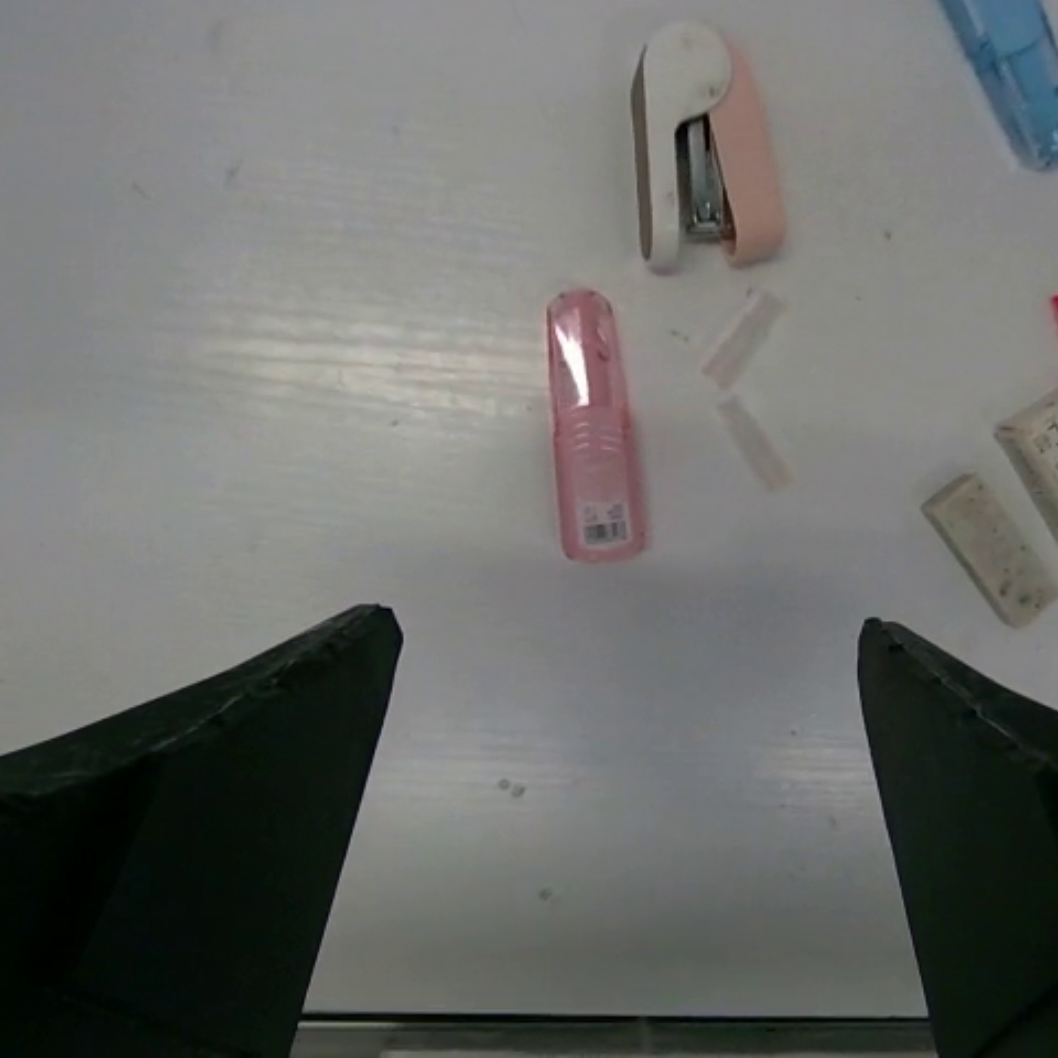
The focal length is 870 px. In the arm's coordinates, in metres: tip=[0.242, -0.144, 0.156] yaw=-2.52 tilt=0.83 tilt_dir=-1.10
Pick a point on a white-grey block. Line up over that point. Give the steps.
White-grey block: at (968, 516)
Going straight down, the gripper lands at: (573, 563)
Offset right in the picture ~ 0.131 m
Offset up in the picture ~ 0.014 m
Picture right, in the arm's axes = (cos(yaw), sin(yaw)) = (cos(-2.52), sin(-2.52)) = (-0.813, -0.582)
Picture up, in the arm's axes = (-sin(yaw), cos(yaw)) = (0.582, -0.813)
Move = offset right * picture right + offset up * picture up = 0.131 * (-0.813, -0.582) + 0.014 * (0.582, -0.813) = (-0.098, -0.088) m
Target = tip + move = (0.242, -0.144) + (-0.098, -0.088) = (0.144, -0.232) m
Distance to move = sqrt((-0.098)**2 + (-0.088)**2) = 0.132 m
Lined up to begin with (within 0.02 m)? 0.132 >= 0.02, so no
